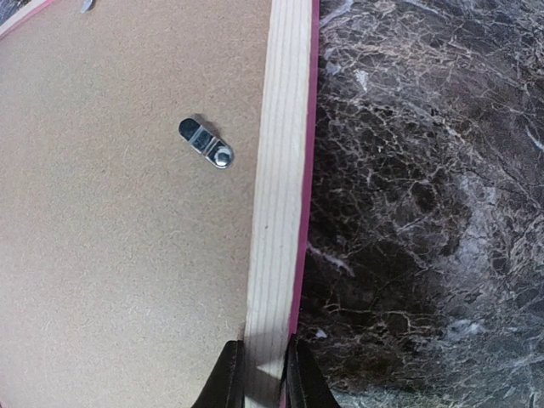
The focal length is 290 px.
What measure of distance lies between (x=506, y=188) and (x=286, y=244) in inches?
3.30

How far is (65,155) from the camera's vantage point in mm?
132

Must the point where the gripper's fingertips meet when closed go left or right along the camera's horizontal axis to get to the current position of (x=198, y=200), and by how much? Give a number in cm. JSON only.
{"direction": "left", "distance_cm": 2.6}

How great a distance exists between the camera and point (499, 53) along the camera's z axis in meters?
0.079

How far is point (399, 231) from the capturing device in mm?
93

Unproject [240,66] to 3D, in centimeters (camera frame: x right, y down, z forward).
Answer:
(-0.9, -5.4, 10.5)

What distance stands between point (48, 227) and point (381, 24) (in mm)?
197

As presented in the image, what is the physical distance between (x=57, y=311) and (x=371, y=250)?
0.579ft

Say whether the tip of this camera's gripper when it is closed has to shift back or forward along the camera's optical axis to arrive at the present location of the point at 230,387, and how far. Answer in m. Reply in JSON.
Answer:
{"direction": "back", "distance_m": 0.030}

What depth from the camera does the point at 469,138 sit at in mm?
85

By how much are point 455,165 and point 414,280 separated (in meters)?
0.043

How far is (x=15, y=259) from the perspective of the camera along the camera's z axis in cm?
15.1

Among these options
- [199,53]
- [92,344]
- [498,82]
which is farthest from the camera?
[92,344]

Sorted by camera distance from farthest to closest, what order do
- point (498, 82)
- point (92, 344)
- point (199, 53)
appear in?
1. point (92, 344)
2. point (199, 53)
3. point (498, 82)

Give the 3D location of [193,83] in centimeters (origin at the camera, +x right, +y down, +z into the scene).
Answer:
(-2.9, -5.0, 11.0)

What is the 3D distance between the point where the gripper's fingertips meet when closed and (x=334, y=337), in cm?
2.7

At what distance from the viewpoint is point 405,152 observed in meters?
0.092

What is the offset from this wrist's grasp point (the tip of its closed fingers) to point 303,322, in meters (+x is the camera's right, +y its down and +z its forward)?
(0.014, -0.008, 0.009)

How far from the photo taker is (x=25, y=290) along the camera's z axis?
0.491 ft

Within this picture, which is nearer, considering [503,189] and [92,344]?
[503,189]

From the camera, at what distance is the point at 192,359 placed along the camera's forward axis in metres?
0.112

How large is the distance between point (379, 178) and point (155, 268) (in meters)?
0.096

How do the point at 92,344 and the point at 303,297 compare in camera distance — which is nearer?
the point at 303,297

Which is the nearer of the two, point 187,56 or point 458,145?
point 458,145

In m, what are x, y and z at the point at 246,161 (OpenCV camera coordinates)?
(-0.006, -0.016, 0.103)

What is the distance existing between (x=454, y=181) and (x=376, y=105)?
0.127 ft

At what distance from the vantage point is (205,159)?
10.9cm
